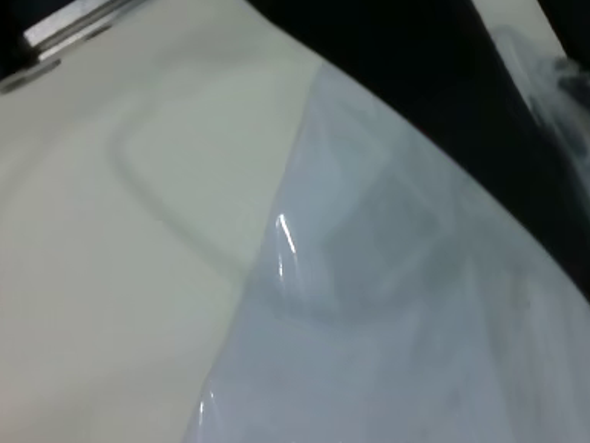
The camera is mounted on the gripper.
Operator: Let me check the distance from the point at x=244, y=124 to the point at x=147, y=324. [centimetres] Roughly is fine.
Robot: Roughly 8 cm.
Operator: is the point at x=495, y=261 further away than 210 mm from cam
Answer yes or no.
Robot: Yes.
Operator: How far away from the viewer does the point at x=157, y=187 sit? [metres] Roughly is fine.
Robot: The depth is 0.33 m.
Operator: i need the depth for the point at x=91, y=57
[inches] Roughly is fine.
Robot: It's roughly 14 in from the lens.
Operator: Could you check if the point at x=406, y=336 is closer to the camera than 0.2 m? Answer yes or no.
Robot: No.
